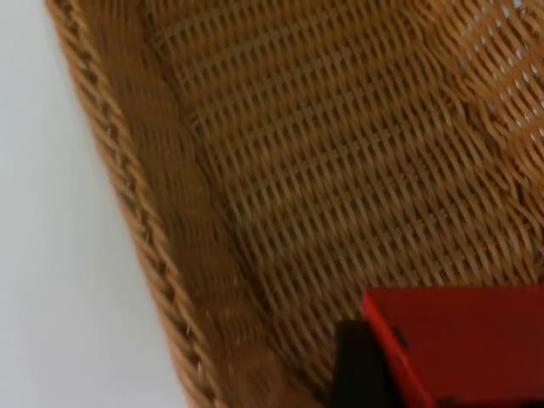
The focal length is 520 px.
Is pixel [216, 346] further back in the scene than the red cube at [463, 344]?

Yes

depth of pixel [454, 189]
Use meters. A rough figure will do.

0.25 meters, roughly.

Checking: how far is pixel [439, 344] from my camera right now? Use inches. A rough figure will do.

4 inches from the camera.

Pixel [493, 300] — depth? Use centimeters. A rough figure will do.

The camera is 11 centimeters from pixel [493, 300].

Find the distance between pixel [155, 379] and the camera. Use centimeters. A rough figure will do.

Its depth is about 25 centimeters.

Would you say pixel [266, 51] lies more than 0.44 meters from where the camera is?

No

